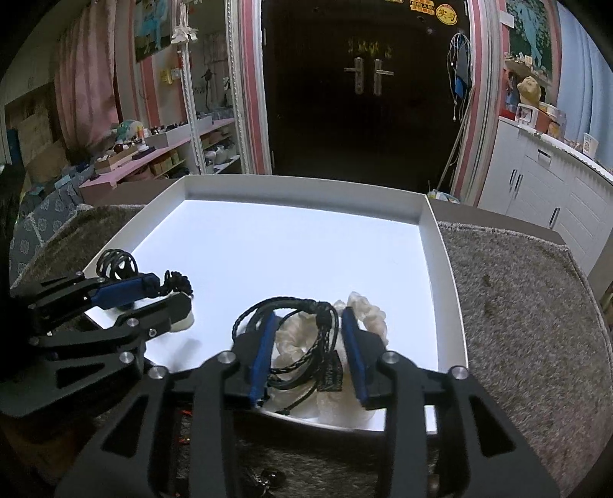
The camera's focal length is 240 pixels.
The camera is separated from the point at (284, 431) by 10.8 cm.
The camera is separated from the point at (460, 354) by 10.9 cm.
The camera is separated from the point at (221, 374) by 6.8 cm.
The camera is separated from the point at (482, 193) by 118.9 cm.
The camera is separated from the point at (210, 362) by 7.2 cm.
